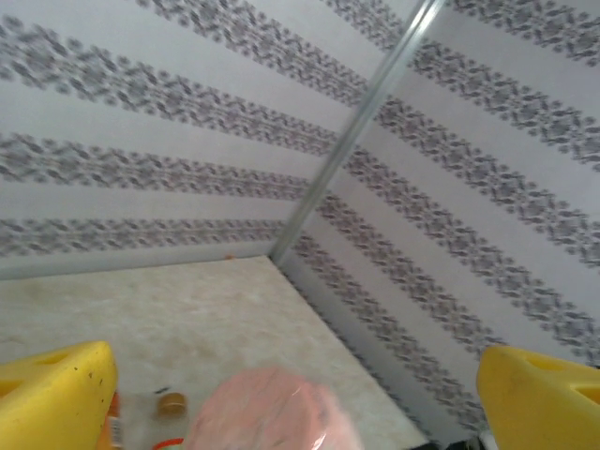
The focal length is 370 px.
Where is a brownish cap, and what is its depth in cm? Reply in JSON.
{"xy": [172, 405], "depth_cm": 48.6}
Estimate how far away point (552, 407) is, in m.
0.068
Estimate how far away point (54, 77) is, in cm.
44.3
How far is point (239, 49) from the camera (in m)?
0.579
